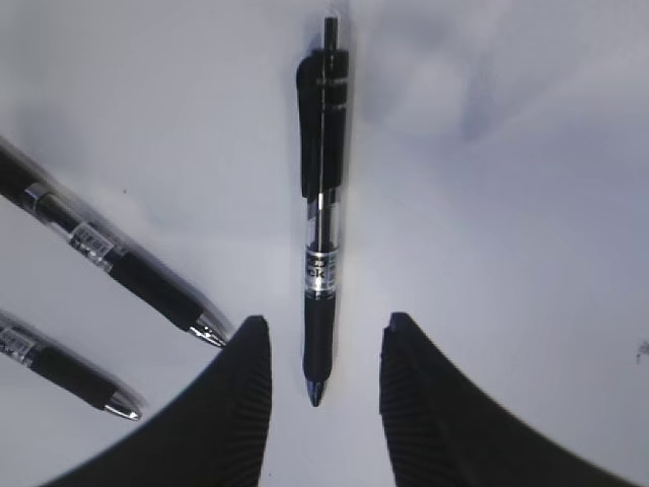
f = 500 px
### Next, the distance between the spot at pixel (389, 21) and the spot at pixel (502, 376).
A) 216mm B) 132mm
B) 132mm

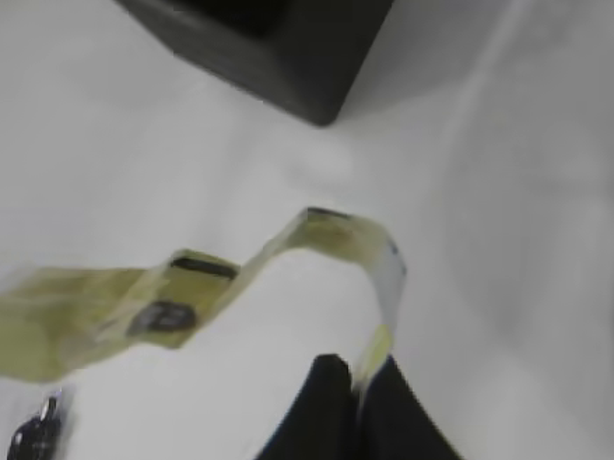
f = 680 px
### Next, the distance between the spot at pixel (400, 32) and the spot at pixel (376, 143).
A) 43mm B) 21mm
A) 43mm

